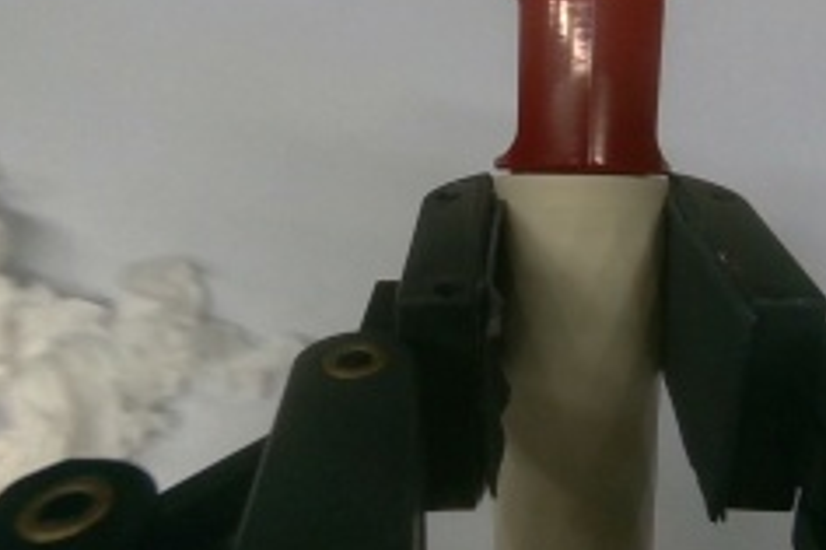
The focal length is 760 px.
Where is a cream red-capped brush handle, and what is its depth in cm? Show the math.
Pixel: (579, 99)
Endpoints: (512, 278), (656, 278)
Span in pixels = 656 - 512 = 144 px
True span ≈ 1.8 cm
Distance from the camera = focal length * true span / span in pixels = 760 * 1.8 / 144 = 9.5 cm
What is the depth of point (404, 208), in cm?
22.1
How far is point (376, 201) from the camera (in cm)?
22.3
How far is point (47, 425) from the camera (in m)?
0.192
